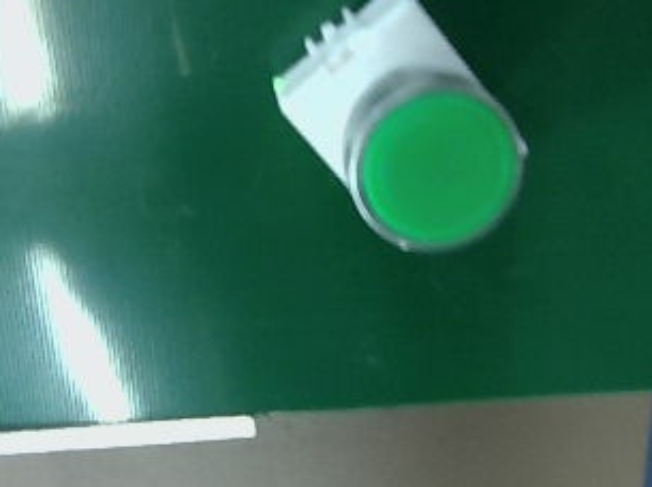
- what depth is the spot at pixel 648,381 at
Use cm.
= 23.6
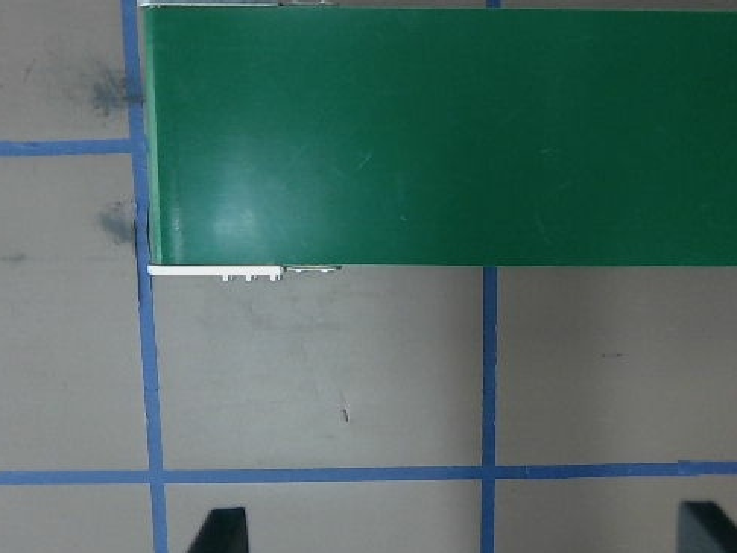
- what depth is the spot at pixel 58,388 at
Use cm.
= 51.4
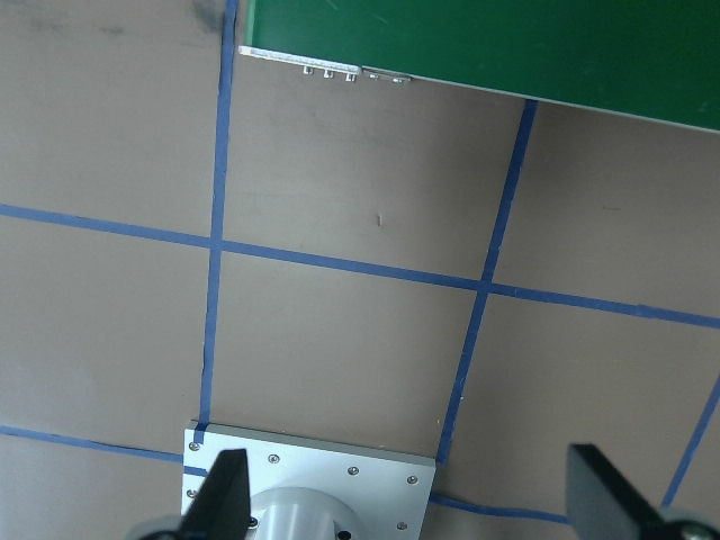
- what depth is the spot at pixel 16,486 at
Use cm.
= 55.9
